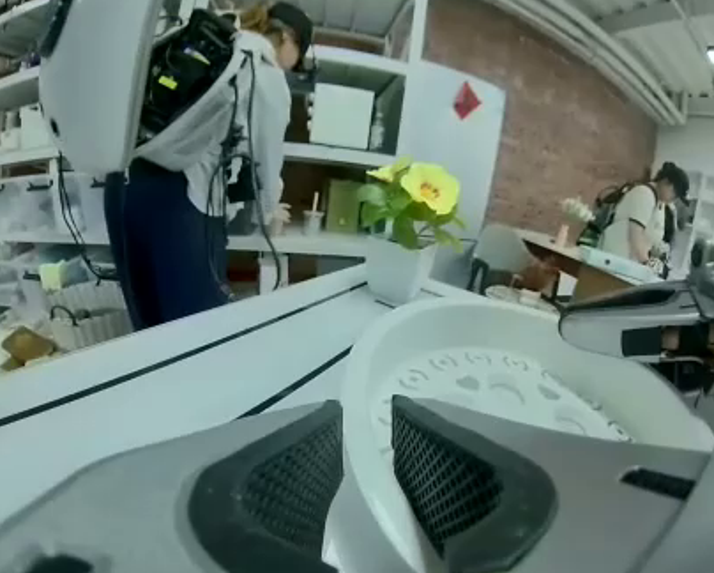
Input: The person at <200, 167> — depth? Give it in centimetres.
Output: 50.5 centimeters
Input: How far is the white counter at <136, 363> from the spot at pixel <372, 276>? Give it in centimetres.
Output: 23.7 centimeters
